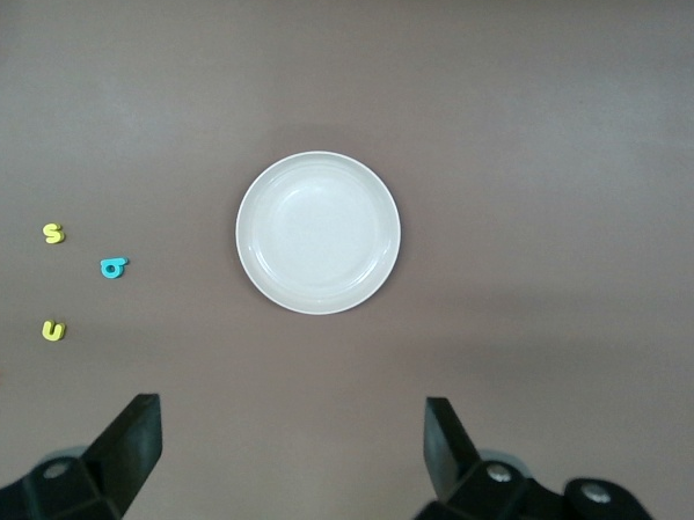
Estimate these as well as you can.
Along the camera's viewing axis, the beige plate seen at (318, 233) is 22.1 inches out.
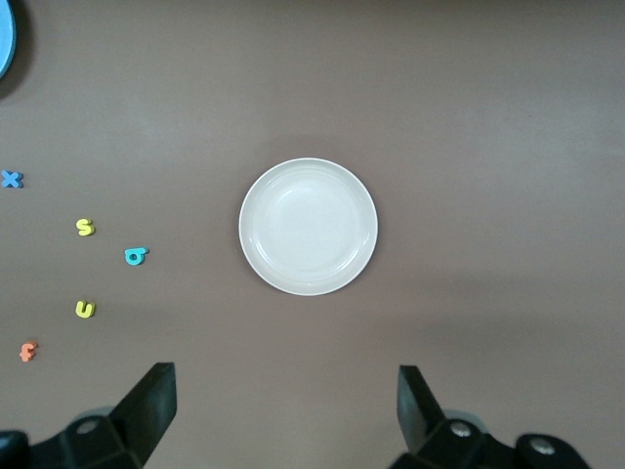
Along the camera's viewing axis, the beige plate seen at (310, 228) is 22.1 inches out.
